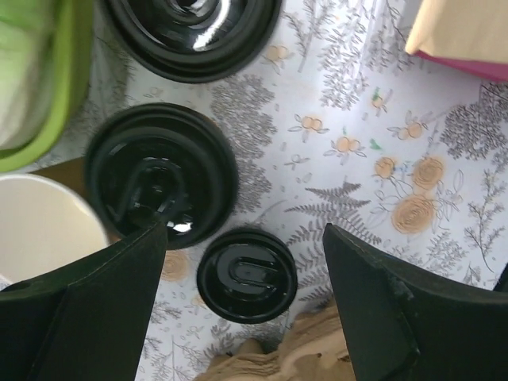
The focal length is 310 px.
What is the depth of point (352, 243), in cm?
11.4
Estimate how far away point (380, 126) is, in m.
0.26
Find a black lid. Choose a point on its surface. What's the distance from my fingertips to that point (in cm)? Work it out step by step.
Where the fingertips would meet: at (244, 231), depth ≈ 14.9 cm
Black lid: at (248, 279), depth ≈ 29.1 cm
Forward = object depth - fingertip depth = 29.1 - 14.9 = 14.2 cm
Right of the fingertips ≈ 0.2 cm
Down from the fingertips ≈ 6.3 cm
Straight-line distance = sqrt(forward^2 + right^2 + down^2) = sqrt(14.2^2 + 0.2^2 + 6.3^2) = 15.5 cm
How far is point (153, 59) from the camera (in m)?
0.15
